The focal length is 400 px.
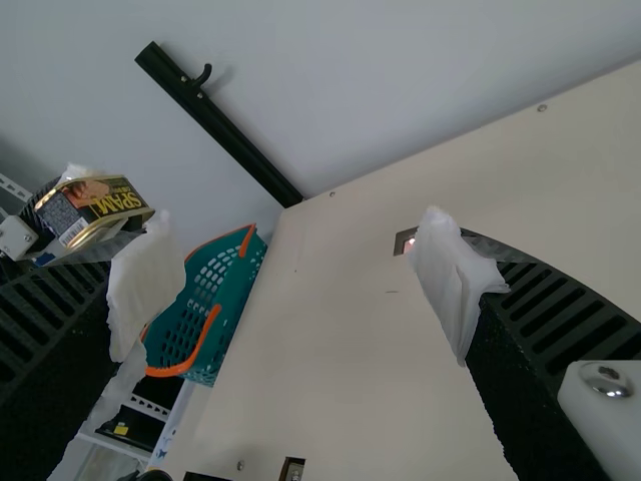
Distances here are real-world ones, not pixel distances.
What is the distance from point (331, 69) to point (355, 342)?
50.0 cm

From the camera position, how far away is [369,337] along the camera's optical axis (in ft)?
1.888

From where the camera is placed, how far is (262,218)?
1.122m

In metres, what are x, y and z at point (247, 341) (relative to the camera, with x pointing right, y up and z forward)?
(-0.142, -0.196, 0.762)

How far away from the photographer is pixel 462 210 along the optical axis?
610mm

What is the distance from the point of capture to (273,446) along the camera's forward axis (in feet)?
1.856

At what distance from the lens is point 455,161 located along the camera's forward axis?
0.689 metres

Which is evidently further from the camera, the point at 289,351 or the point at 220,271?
the point at 220,271

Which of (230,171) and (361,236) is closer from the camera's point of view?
(361,236)

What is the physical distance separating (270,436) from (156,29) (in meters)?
0.767

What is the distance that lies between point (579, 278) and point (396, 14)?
0.492 metres

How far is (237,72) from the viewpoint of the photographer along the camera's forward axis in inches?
31.25

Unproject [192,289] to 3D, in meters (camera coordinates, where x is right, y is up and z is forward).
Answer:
(-0.341, -0.130, 1.041)

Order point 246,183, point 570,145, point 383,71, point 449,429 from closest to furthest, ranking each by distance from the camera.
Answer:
point 449,429 < point 570,145 < point 383,71 < point 246,183

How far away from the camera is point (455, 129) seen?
76.7 cm

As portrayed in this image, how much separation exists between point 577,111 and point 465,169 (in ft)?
0.580

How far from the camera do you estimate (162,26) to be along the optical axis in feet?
2.476

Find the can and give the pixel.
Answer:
(105, 205)

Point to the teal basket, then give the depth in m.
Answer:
[225, 302], 0.813 m
